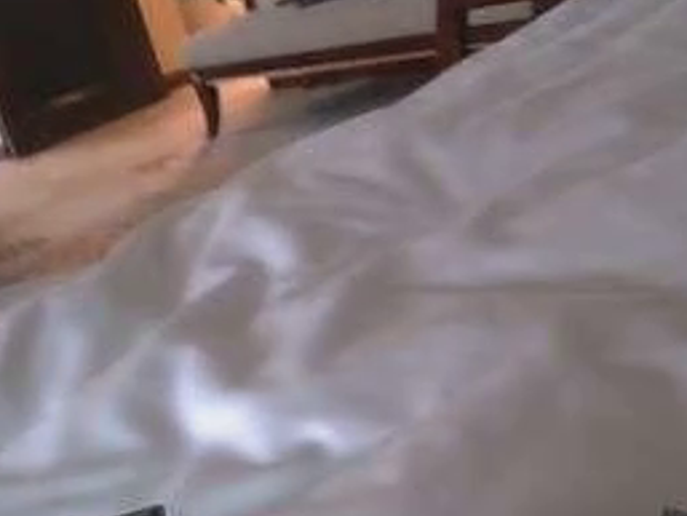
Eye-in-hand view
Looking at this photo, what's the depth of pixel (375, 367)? Roughly 36.4 cm.
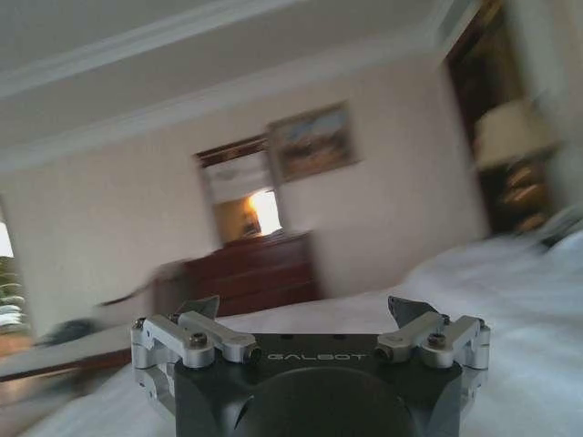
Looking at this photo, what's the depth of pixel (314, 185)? Roughly 351.7 cm.
